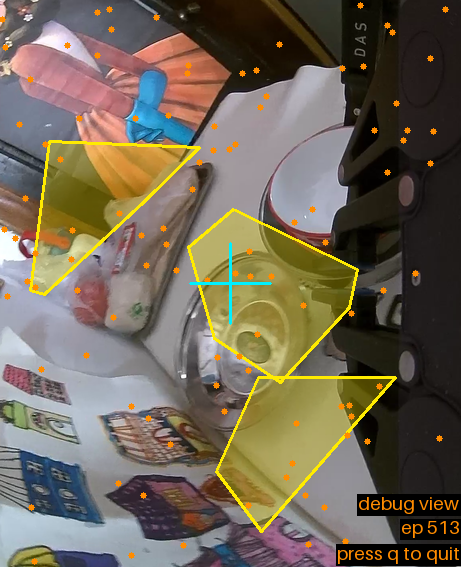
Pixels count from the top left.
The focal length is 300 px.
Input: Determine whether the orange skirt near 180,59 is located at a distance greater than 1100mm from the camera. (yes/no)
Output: No
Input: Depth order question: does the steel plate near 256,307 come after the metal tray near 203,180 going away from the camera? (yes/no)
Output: No
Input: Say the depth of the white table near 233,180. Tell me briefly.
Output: It's 421mm away.
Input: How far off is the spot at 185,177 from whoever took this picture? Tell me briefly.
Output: That's 453mm.
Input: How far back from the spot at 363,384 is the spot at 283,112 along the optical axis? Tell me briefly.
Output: 311mm more distance.
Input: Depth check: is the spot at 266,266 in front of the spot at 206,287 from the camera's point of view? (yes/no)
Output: Yes
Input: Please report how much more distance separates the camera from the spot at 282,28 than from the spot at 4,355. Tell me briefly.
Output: Looks like 511mm.
